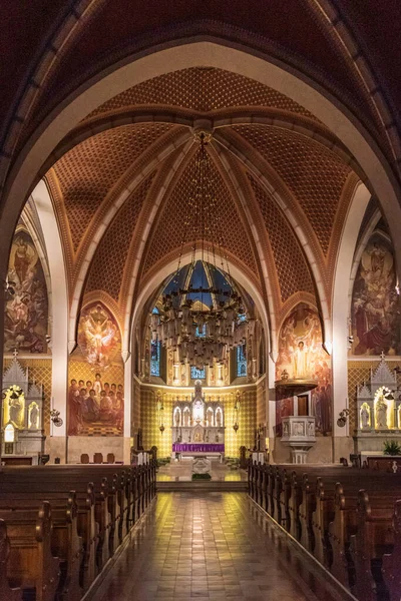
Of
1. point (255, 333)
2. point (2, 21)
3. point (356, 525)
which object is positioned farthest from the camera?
point (255, 333)

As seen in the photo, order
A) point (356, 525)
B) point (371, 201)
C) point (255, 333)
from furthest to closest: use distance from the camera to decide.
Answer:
point (255, 333), point (371, 201), point (356, 525)

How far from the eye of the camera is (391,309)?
24.0 metres

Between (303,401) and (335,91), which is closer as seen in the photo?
(335,91)

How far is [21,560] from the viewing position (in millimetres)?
5293

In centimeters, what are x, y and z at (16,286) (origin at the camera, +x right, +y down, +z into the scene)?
(-614, -45, 2412)

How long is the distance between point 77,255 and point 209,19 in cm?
1089

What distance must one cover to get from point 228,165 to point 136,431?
11.2 metres

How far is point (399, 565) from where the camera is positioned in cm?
529

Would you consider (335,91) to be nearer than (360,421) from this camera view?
Yes

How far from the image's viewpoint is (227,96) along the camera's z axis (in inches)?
767

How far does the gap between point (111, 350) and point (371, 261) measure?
31.3ft

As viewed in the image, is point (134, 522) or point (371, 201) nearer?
point (134, 522)

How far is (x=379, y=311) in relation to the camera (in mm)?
24094

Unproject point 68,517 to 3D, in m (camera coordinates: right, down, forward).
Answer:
(-1.12, 1.84, 6.12)

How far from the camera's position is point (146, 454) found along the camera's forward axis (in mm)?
26391

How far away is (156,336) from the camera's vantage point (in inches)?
827

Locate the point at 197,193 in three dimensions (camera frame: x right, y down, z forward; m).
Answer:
(-0.08, -3.59, 24.34)

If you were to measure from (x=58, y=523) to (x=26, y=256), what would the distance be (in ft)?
61.5

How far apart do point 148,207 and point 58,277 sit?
385cm

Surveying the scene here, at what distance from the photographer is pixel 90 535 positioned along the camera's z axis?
7301 millimetres

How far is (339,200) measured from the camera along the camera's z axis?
22000 mm

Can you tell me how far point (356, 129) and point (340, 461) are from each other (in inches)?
455
